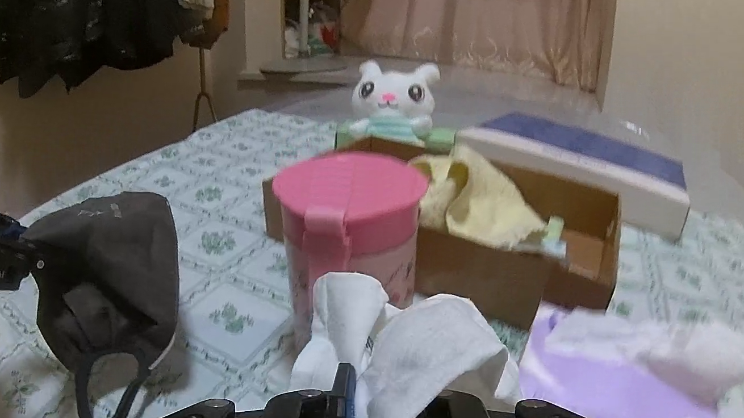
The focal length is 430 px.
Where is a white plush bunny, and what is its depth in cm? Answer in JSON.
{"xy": [391, 103], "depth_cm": 58.1}
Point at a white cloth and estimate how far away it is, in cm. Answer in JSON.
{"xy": [438, 345], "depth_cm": 12.2}
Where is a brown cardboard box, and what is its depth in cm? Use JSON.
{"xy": [508, 283], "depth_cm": 32.0}
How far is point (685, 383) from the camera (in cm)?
18.1
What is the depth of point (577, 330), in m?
0.229
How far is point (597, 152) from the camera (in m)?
0.585
